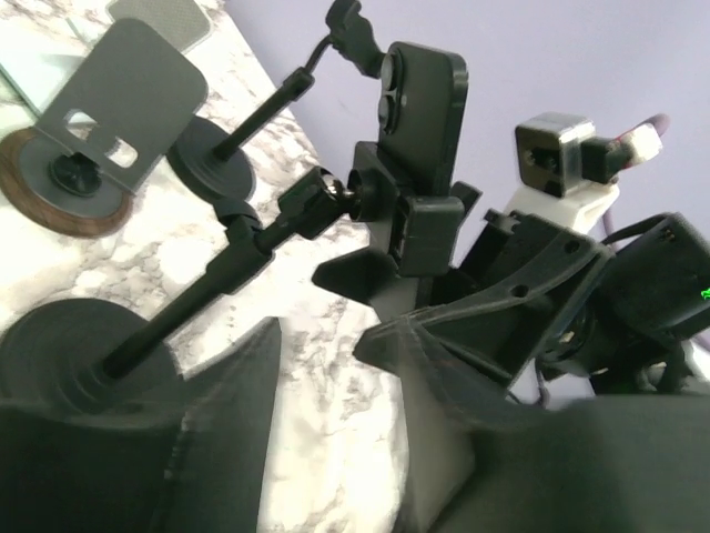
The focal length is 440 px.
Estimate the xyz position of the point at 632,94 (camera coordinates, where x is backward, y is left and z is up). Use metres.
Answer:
(-0.582, -0.371, 0.239)

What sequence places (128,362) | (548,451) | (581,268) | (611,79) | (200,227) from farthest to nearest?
(611,79), (200,227), (128,362), (581,268), (548,451)

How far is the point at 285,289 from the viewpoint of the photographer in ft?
1.585

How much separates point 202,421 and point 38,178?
12.36 inches

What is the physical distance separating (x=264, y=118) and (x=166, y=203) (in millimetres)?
127

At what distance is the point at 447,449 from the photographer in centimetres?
6.9

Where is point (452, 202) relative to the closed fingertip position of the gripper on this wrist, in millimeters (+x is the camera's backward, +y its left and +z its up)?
(-27, -44, 47)

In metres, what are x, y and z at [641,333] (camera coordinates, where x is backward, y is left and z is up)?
(-0.280, -0.184, -0.040)

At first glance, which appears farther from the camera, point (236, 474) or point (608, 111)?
point (608, 111)

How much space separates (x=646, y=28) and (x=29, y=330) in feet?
2.396

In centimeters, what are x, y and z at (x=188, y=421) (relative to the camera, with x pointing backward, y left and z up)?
(-6.7, 2.6, -2.3)

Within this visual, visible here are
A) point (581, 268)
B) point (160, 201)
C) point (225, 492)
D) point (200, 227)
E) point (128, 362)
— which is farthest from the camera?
point (200, 227)

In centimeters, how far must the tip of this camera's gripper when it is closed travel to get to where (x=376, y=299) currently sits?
12.2

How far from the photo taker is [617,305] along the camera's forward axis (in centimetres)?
27.3

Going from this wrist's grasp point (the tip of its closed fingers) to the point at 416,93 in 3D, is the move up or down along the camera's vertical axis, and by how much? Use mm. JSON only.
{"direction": "up", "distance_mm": 95}

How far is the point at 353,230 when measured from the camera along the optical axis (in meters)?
0.696

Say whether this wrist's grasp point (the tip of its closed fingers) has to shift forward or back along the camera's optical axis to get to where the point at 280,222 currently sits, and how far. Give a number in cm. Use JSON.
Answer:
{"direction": "forward", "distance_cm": 5.7}

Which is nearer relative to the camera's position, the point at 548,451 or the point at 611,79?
the point at 548,451

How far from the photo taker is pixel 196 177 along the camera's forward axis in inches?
16.90

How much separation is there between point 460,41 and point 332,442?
0.574 metres

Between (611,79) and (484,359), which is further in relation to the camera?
(611,79)

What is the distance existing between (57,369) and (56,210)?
11.7 cm

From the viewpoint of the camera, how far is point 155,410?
0.072 metres

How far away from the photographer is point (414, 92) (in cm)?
18.7

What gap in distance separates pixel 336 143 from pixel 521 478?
736 mm

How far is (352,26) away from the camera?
0.361 meters

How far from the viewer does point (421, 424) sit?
0.309ft
